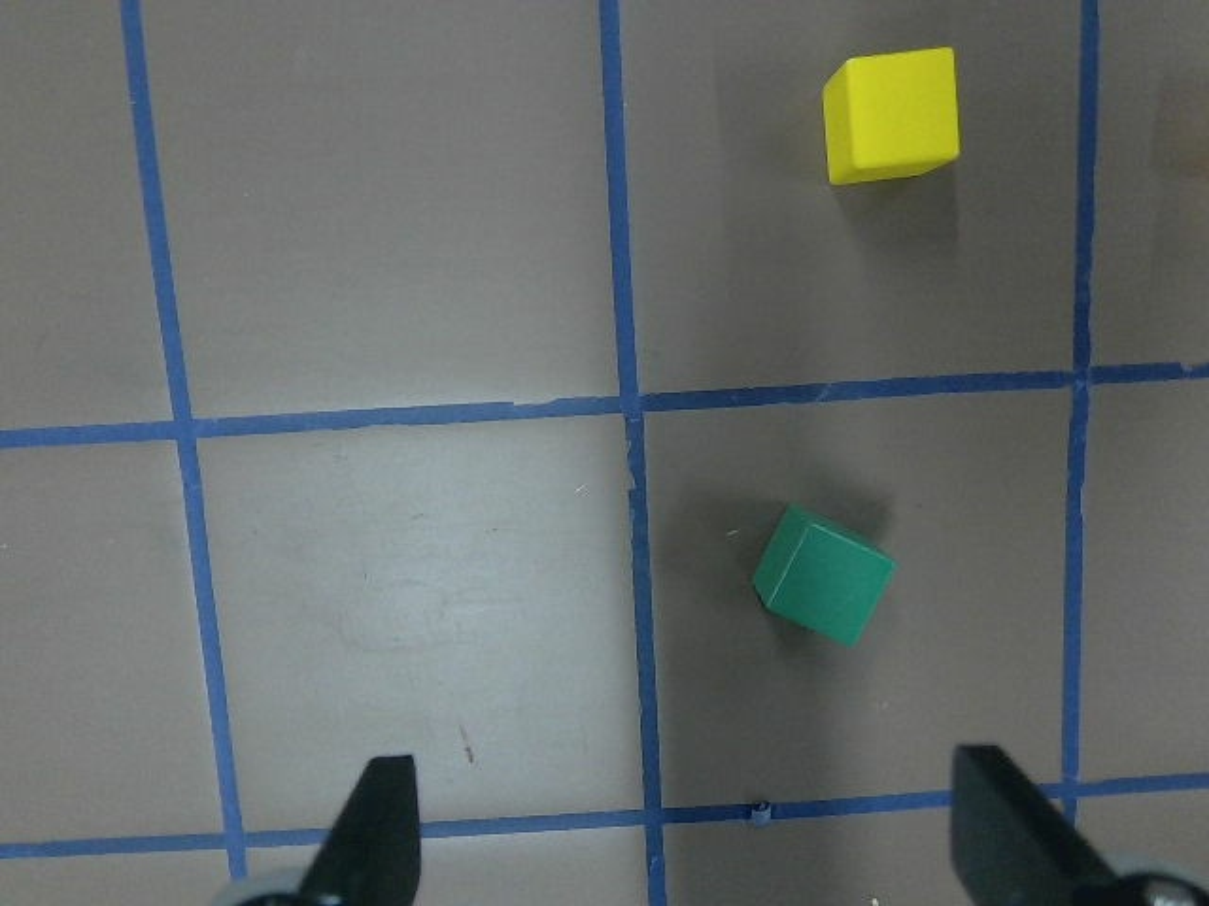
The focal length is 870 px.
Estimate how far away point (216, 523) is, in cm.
47.6
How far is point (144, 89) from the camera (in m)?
0.443
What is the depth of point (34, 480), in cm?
47.1
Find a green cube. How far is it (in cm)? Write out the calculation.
Location: (820, 576)
Opposite edges: (765, 548), (875, 603)
Apparent size = sqrt((875 - 765)^2 + (603 - 548)^2) = 123 px
Physical size ≈ 6.3 cm
Depth = focal length * physical size / apparent size = 870 * 6.3 / 123 = 44.6 cm
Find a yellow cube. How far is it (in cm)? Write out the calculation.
Location: (888, 102)
Opposite edges: (826, 123), (956, 108)
Apparent size = sqrt((956 - 826)^2 + (123 - 108)^2) = 131 px
Physical size ≈ 6.0 cm
Depth = focal length * physical size / apparent size = 870 * 6.0 / 131 = 39.8 cm
